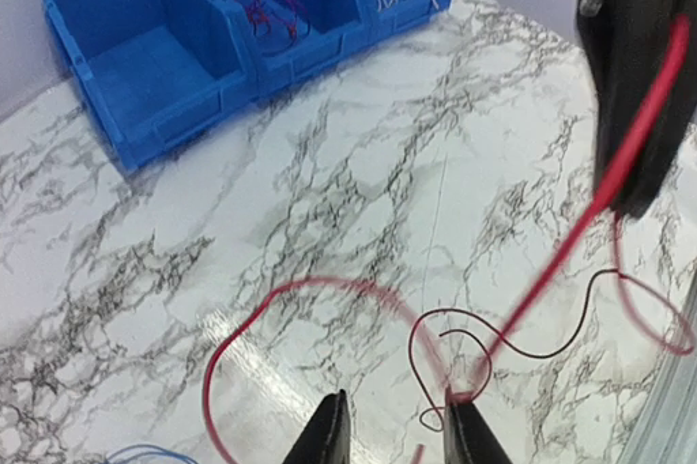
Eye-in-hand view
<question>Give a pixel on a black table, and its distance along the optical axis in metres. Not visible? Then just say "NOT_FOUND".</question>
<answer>NOT_FOUND</answer>
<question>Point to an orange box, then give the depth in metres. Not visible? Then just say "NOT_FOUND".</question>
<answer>NOT_FOUND</answer>
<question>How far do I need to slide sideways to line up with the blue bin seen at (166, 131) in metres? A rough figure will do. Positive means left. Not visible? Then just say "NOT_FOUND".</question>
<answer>0.21</answer>
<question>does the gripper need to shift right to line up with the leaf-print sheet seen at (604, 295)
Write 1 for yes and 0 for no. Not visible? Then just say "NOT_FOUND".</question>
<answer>NOT_FOUND</answer>
